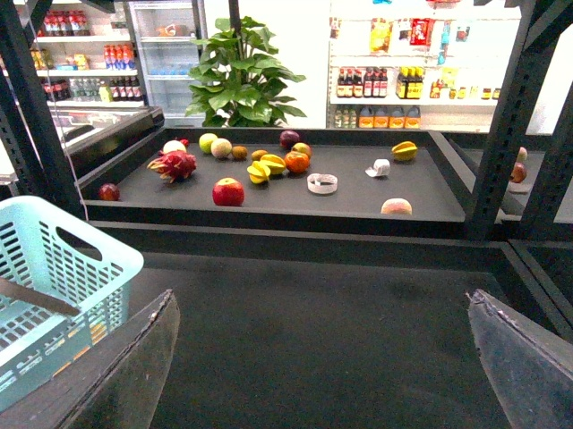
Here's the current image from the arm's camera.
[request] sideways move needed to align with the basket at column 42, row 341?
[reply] 28.1 cm to the left.
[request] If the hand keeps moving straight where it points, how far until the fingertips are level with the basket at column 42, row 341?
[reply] Roughly 19.5 cm.
